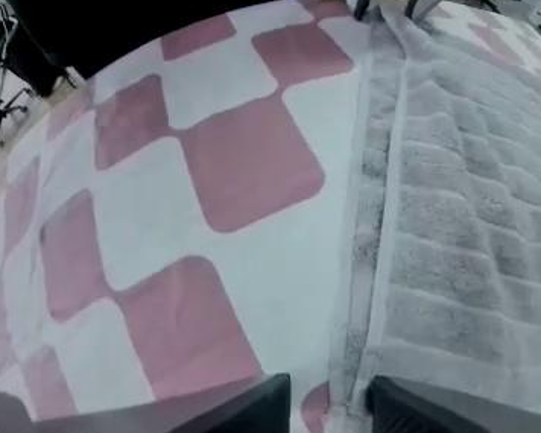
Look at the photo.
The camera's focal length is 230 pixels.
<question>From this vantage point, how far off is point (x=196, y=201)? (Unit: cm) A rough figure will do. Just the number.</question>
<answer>13</answer>
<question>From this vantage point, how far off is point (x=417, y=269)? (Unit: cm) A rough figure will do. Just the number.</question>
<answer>10</answer>
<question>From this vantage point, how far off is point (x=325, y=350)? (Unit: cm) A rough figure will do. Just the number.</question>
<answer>9</answer>
